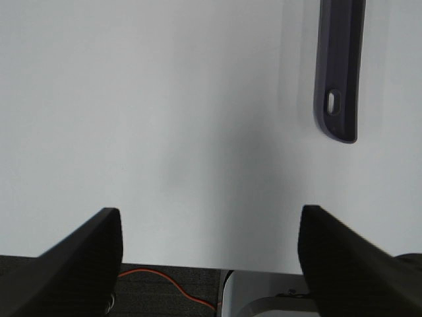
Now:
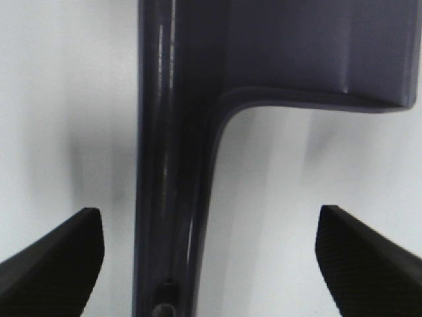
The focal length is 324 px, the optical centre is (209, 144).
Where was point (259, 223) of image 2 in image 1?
[387, 52]
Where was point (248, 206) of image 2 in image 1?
[380, 40]
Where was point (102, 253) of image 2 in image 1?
on the gripper
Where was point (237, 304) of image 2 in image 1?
[377, 115]
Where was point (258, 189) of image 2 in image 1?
[384, 28]
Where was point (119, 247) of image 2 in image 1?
[304, 66]
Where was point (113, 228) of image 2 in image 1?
[302, 53]
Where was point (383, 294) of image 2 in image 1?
on the gripper
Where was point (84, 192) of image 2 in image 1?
[288, 29]
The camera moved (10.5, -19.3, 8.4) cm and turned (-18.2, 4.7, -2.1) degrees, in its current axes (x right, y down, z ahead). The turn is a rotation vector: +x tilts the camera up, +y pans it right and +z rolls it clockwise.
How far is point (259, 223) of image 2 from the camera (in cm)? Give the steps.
In image 1: (387, 52)
Lens distortion: small
With the camera's turn undone = (387, 52) rotated by (18.2, -4.7, 2.1) degrees = (383, -60)
Disparity in y = -60 - 223 = -283 px
Pixels from centre = -60 - 144 = -204 px
Depth = (focal length * move down - pixels from centre * move ahead) / disparity = (324 * (-19.3) - (-204) * 8.4) / (-283) = (-6253.2 - (-1713.6)) / (-283) = -4539.6 / (-283) = 16.0 cm
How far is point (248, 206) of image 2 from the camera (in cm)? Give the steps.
In image 1: (380, 40)
Lens distortion: small
With the camera's turn undone = (380, 40) rotated by (18.2, -4.7, 2.1) degrees = (378, -76)
Disparity in y = -76 - 206 = -282 px
Pixels from centre = -76 - 144 = -220 px
Depth = (focal length * move down - pixels from centre * move ahead) / disparity = (324 * (-19.3) - (-220) * 8.4) / (-282) = (-6253.2 - (-1848)) / (-282) = -4405.2 / (-282) = 15.6 cm
